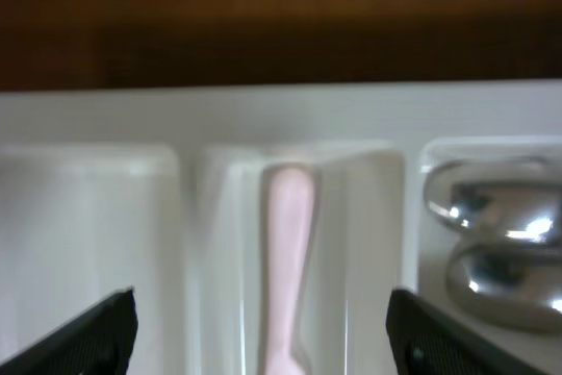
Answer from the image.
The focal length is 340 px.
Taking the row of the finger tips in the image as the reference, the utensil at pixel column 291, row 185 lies above it.
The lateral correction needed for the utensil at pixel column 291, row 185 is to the right.
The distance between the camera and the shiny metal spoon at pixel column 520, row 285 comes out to 15.9 centimetres.
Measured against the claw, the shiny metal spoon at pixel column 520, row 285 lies right.
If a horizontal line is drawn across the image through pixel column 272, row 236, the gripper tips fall below it.
